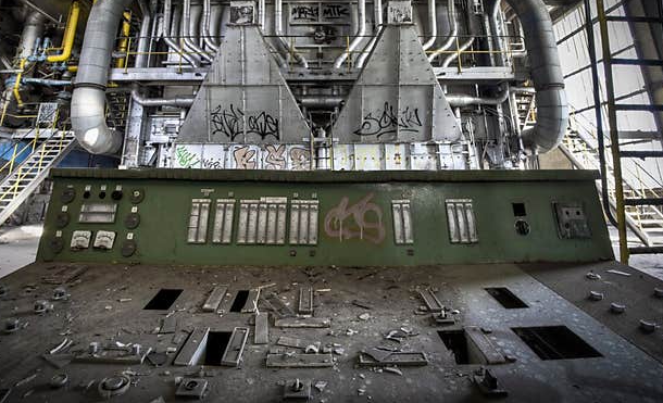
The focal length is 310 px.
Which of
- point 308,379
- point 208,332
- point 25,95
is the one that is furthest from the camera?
point 25,95

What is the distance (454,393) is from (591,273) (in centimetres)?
176

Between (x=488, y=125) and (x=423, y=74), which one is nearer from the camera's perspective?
(x=423, y=74)

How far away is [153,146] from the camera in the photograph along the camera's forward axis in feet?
27.3

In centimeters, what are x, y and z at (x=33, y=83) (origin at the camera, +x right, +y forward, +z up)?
(-1066, 1097, 421)

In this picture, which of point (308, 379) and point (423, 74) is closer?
point (308, 379)

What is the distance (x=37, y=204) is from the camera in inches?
443

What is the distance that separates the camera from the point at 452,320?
1738 millimetres

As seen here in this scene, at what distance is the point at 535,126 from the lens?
8.17 meters

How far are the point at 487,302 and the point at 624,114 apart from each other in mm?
16975

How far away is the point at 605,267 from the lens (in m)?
2.33

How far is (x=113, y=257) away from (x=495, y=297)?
279 centimetres

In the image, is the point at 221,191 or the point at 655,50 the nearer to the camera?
the point at 221,191

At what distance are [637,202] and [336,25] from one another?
310 inches

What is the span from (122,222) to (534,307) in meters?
2.98

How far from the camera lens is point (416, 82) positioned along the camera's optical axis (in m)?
6.15

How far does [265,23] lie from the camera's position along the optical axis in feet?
27.4

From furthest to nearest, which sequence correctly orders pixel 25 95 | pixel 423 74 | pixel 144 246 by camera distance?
1. pixel 25 95
2. pixel 423 74
3. pixel 144 246

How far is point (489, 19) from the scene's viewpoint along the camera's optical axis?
926 centimetres

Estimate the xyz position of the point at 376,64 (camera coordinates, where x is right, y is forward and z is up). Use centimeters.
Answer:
(83, 604, 259)

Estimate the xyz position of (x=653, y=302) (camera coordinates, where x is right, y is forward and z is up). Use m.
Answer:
(1.85, 1.86, -0.58)

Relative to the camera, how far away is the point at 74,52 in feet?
37.5

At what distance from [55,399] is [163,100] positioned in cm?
854
